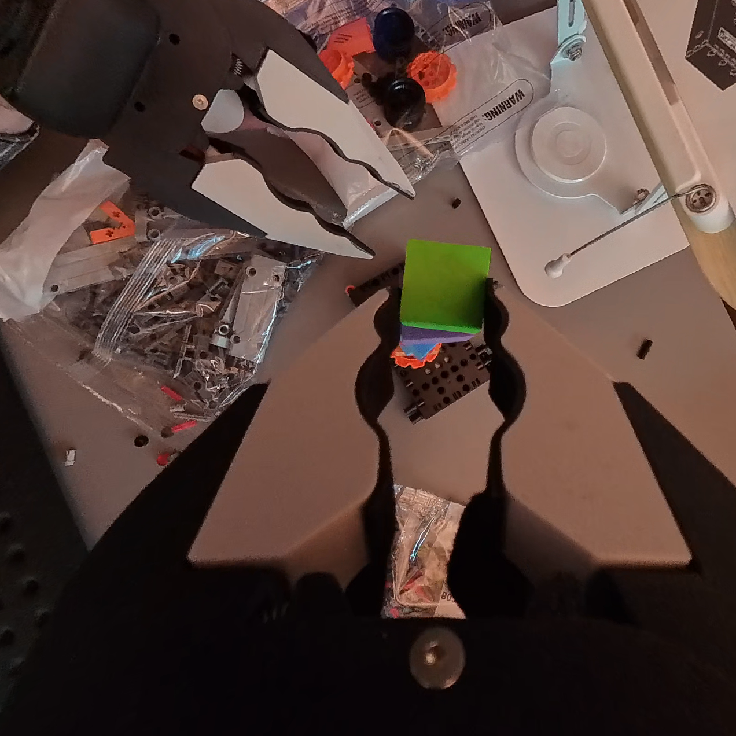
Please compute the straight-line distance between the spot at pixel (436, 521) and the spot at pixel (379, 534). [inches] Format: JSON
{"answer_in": 10.9}
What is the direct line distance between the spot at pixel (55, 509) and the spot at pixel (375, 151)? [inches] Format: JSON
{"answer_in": 12.0}
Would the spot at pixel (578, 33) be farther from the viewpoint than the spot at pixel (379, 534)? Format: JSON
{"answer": true}
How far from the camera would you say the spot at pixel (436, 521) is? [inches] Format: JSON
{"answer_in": 13.3}
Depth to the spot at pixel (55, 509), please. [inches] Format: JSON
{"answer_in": 13.7}
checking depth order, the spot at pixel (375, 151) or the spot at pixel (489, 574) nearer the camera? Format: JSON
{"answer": "spot at pixel (375, 151)"}
